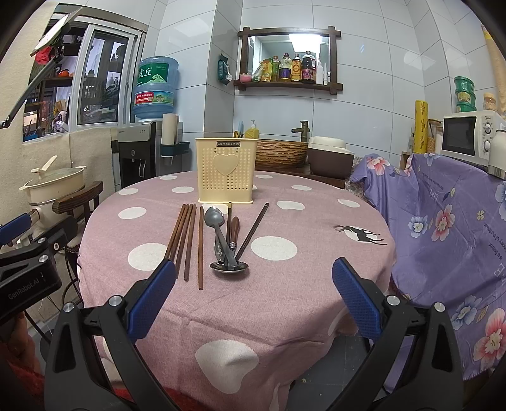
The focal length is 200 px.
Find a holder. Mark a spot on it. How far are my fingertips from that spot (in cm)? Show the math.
Where the fingertips would meet: pixel (255, 257), depth ≈ 12.9 cm
Holder: pixel (225, 170), depth ≈ 43.4 cm
Forward = object depth - fingertip depth = 43.4 - 12.9 = 30.5 cm
Right of the fingertips ≈ -6.4 cm
Down from the fingertips ≈ -11.3 cm
Total distance = √(forward² + right² + down²) = √(30.5² + (-6.4)² + (-11.3)²) = 33.1 cm
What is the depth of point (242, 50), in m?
1.143
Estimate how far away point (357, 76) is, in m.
0.993
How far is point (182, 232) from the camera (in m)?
0.318
